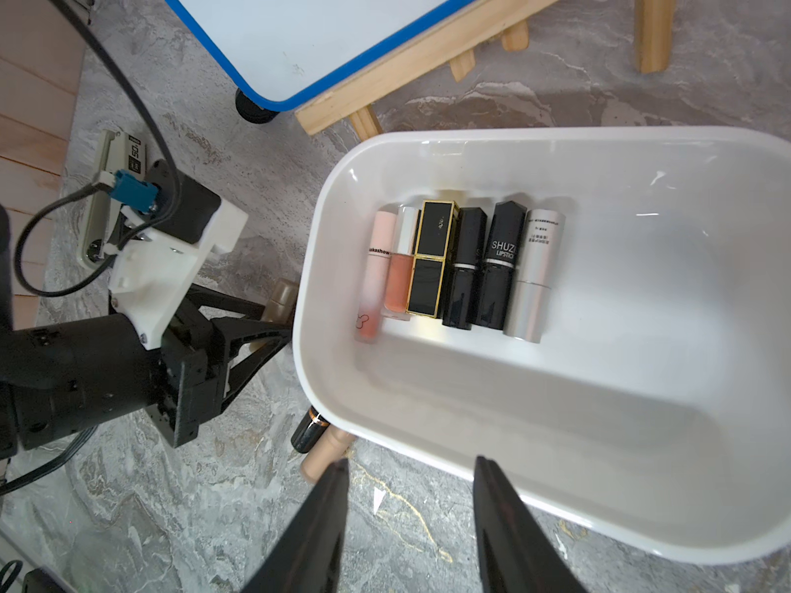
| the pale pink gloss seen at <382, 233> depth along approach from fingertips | 17.5 centimetres |
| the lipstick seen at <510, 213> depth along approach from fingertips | 14.4 centimetres |
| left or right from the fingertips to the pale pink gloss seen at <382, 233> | left |
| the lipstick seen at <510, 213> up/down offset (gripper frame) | up by 3.7 centimetres |
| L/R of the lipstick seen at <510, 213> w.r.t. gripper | right |
